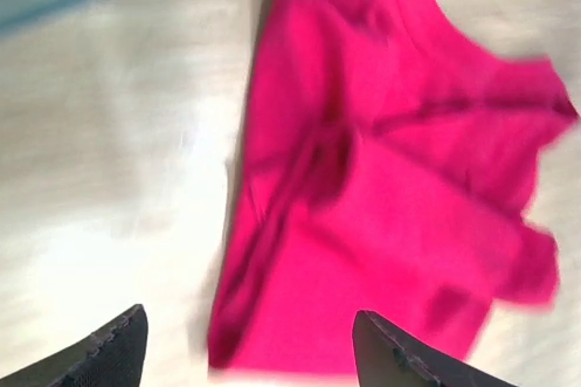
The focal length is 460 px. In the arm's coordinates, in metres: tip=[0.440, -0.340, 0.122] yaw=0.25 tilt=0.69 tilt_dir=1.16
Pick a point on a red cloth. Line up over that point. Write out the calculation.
Red cloth: pixel (396, 137)
Spot straight below the gripper: (161, 234)
Gap right in the picture: about 0.134 m
Gap up in the picture: about 0.046 m
Picture right, in the arm's axes = (cos(yaw), sin(yaw)) = (cos(0.25), sin(0.25)) = (0.969, 0.247)
Picture up, in the arm's axes = (-sin(yaw), cos(yaw)) = (-0.247, 0.969)
Move = gap right * picture right + gap up * picture up = 0.134 * (0.969, 0.247) + 0.046 * (-0.247, 0.969) = (0.118, 0.078) m
Target = tip + move = (0.440, -0.340) + (0.118, 0.078) = (0.558, -0.262) m
Distance to move = sqrt(0.118^2 + 0.078^2) = 0.141 m
Lined up before moving (within 0.02 m)? 0.141 >= 0.02, so no
